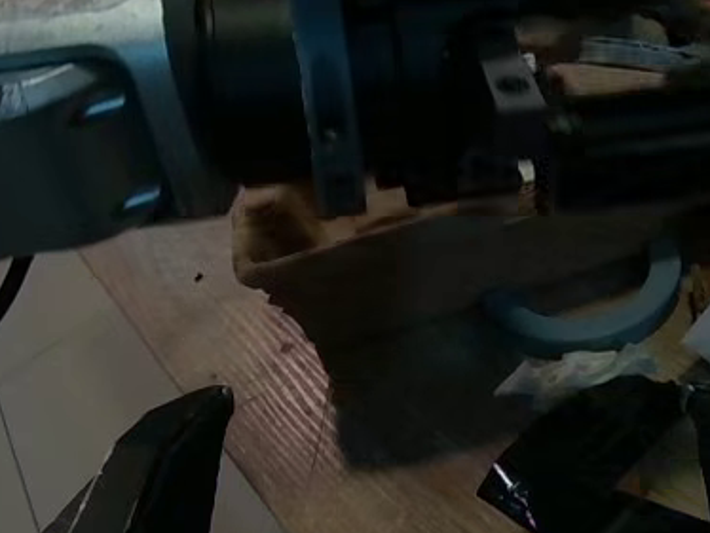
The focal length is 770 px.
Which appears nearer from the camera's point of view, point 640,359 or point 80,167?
point 80,167

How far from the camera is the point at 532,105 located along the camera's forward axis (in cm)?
14.3

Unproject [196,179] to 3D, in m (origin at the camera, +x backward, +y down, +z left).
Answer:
(-0.167, -0.018, 0.034)

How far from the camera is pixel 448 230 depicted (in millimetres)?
223

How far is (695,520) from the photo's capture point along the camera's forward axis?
163 mm

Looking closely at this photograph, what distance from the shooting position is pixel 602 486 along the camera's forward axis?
17.1 cm

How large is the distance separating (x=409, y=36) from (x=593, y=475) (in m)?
0.11

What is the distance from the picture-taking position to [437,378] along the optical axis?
0.784 ft

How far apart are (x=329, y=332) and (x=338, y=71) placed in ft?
0.39

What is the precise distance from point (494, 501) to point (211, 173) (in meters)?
0.10

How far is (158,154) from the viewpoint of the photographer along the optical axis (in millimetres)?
164

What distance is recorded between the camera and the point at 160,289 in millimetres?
339

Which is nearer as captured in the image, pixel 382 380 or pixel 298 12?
pixel 298 12

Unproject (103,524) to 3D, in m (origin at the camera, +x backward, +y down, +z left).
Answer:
(-0.075, 0.025, 0.024)

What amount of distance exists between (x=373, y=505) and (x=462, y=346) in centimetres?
6.1

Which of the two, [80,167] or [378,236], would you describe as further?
[378,236]

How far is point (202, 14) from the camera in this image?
0.16 m

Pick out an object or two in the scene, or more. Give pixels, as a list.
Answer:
- black film scrap [587,458]
